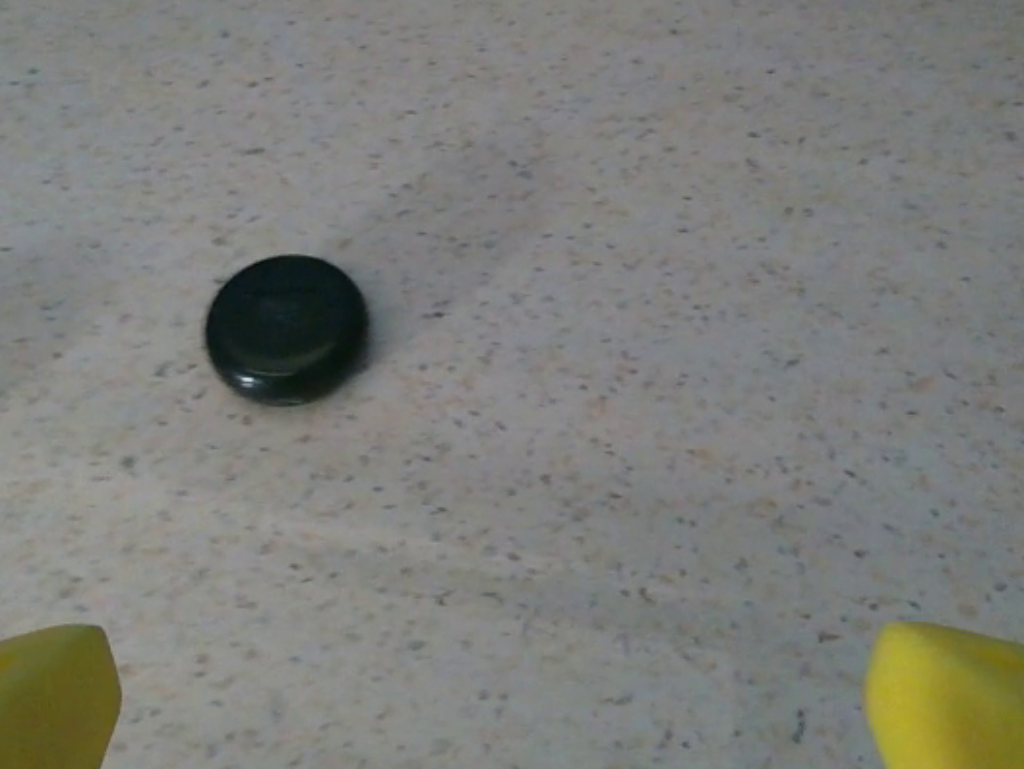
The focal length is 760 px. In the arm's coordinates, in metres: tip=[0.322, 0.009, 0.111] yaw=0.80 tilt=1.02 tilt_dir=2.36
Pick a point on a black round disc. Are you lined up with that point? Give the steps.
Black round disc: at (287, 324)
Spot straight below the gripper: (480, 757)
Gap right in the picture ≈ -0.055 m
Gap up in the picture ≈ 0.111 m
Picture right, in the arm's axes = (cos(yaw), sin(yaw)) = (cos(0.80), sin(0.80)) = (0.697, 0.717)
Picture up, in the arm's axes = (-sin(yaw), cos(yaw)) = (-0.717, 0.697)
Move = gap right × picture right + gap up × picture up = -0.055 × (0.697, 0.717) + 0.111 × (-0.717, 0.697) = (-0.118, 0.038) m
Goal = tip + move = (0.322, 0.009) + (-0.118, 0.038) = (0.204, 0.047) m
Distance to move = √((-0.118)² + 0.038²) = 0.124 m
Lined up (within 0.02 m)? 0.124 ≥ 0.02, so no
